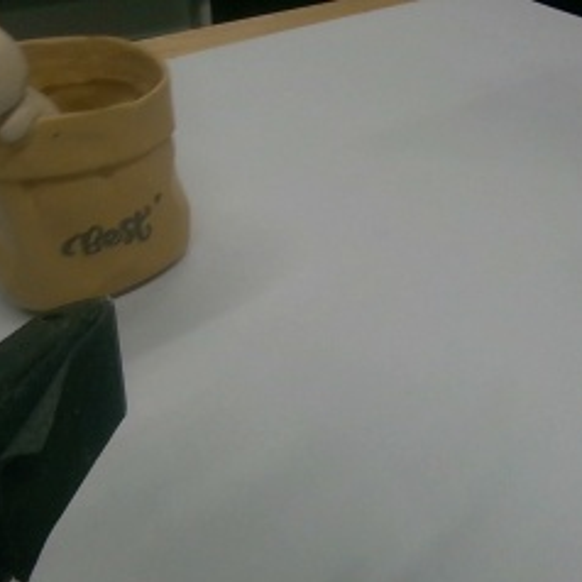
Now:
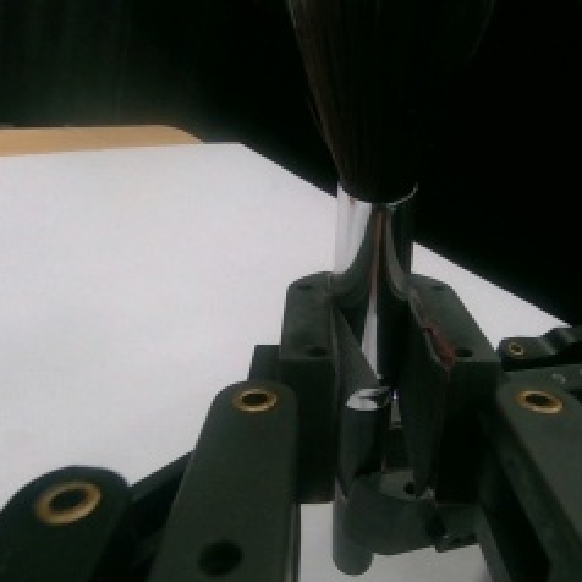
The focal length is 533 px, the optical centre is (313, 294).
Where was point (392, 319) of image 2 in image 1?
moved
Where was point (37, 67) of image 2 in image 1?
out of view
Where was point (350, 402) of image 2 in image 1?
moved
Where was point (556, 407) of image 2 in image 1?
on the gripper
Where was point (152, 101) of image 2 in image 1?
out of view
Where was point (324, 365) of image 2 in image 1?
on the gripper
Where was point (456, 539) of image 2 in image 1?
moved
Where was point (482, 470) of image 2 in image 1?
on the gripper
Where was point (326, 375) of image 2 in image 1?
on the gripper
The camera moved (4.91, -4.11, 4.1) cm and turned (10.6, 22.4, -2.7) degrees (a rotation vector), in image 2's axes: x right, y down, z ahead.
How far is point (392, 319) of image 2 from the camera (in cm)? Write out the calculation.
Same point in image 1: it moved, so can't triangulate
Depth by eye ≈ 9.1 cm
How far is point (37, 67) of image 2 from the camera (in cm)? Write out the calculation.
Same point in image 1: out of view, so can't triangulate
Depth by eye ≈ 187.6 cm
